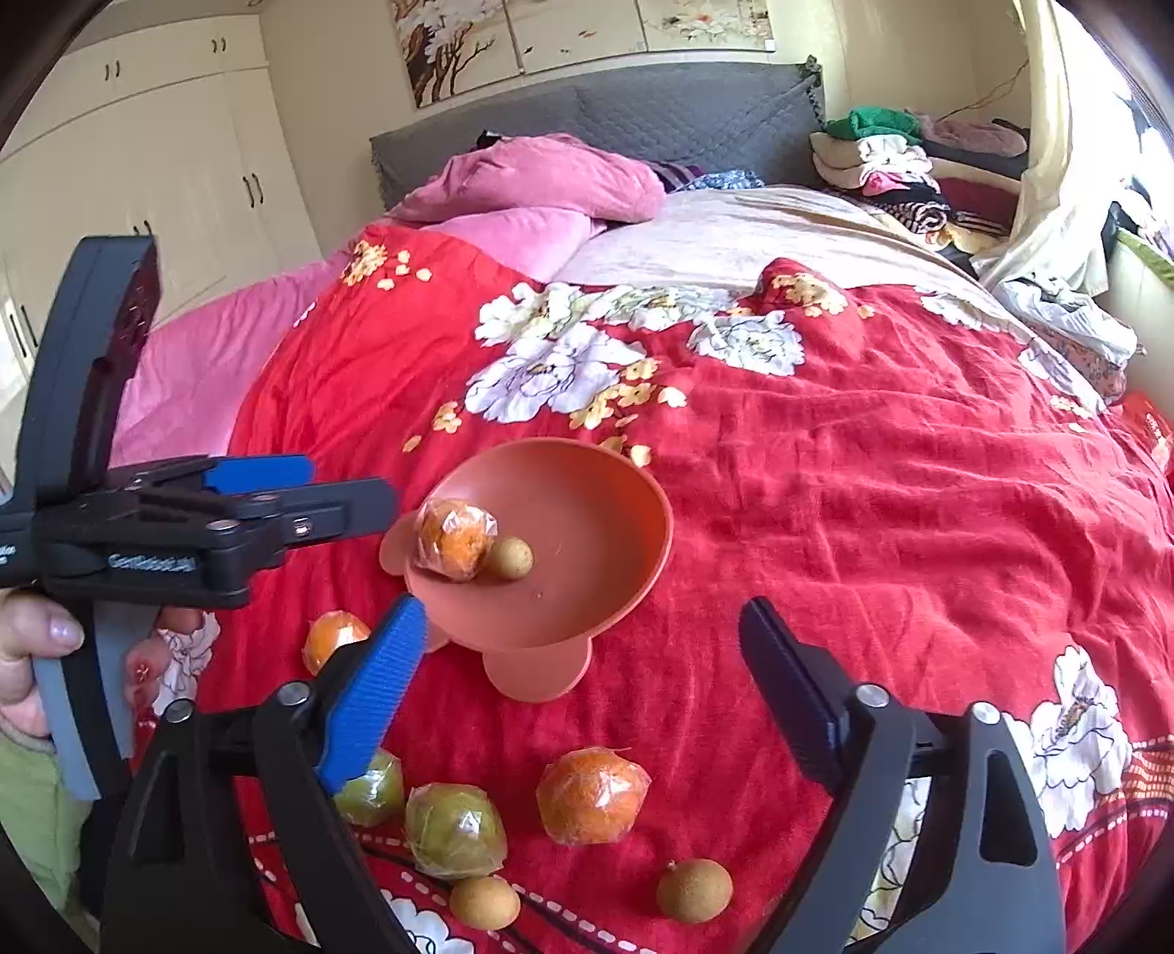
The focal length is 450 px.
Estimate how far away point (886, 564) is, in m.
0.186
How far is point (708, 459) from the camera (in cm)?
26.1
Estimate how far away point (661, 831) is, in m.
0.130
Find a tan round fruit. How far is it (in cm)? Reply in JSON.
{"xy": [511, 558], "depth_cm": 22.8}
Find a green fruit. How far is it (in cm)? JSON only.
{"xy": [454, 829], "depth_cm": 11.6}
